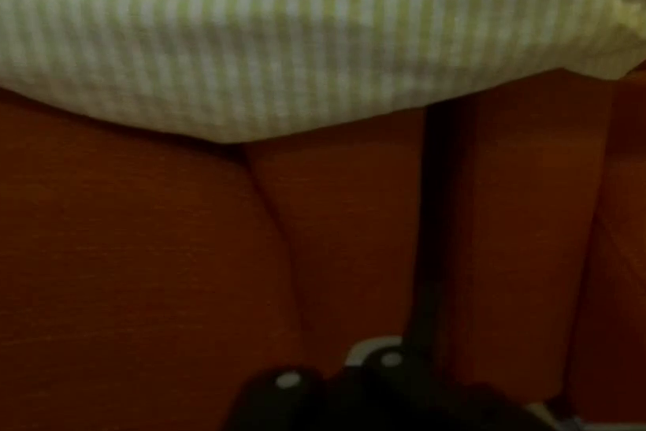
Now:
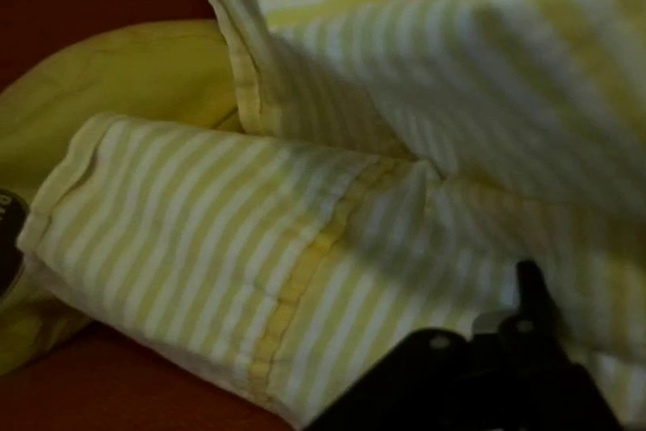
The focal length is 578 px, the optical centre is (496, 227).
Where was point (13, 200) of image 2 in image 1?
out of view
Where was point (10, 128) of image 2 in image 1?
out of view
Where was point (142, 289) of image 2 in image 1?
out of view
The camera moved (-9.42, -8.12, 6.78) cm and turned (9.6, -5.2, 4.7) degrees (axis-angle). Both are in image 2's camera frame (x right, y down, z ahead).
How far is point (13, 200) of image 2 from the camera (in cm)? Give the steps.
In image 1: out of view, so can't triangulate
Depth by eye ~ 22.9 cm
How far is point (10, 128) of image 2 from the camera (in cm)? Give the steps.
In image 1: out of view, so can't triangulate
Depth by eye ~ 22.2 cm
